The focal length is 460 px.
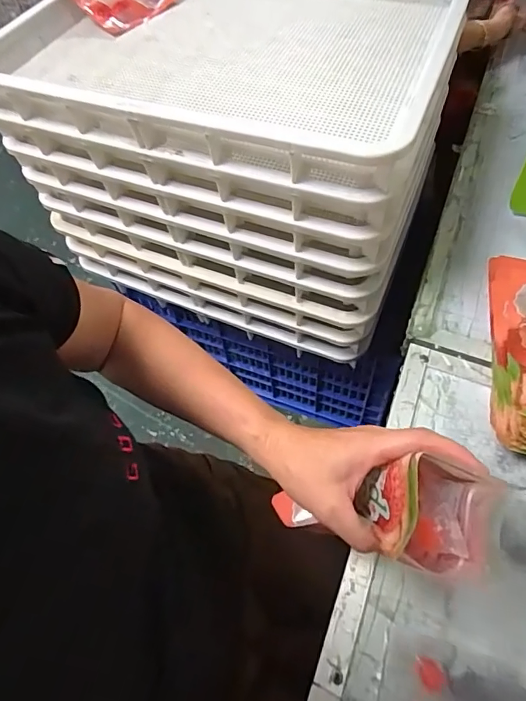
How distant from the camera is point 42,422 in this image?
0.885ft

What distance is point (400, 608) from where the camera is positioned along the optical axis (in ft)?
1.544

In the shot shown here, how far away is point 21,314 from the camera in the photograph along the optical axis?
284 mm

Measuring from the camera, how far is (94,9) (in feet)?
2.115

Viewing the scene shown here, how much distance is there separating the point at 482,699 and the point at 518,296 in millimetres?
401

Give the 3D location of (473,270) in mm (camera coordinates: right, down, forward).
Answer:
(301, -119, 645)

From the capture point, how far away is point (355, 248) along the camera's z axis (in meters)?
0.580

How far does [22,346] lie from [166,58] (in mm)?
531

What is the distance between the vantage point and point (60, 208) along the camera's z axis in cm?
76.2

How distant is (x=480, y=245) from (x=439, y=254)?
65mm

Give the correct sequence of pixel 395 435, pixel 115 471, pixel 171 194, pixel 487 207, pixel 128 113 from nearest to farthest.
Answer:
pixel 115 471
pixel 395 435
pixel 128 113
pixel 171 194
pixel 487 207

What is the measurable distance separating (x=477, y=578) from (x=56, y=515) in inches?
15.54

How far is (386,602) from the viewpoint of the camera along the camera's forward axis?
0.473m

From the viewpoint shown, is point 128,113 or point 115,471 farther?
point 128,113

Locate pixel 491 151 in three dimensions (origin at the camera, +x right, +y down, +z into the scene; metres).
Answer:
(0.417, -0.364, 0.780)

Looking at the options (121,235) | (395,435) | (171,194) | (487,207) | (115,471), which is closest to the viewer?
(115,471)

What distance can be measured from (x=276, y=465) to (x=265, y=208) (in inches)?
12.51

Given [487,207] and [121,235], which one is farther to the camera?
[121,235]

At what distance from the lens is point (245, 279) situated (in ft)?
2.384

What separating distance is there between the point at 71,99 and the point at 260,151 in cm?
24.3

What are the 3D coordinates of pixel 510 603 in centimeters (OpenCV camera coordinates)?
(22.5, 22.2, 46.8)

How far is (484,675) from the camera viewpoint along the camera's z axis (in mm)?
441

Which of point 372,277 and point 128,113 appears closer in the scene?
point 128,113
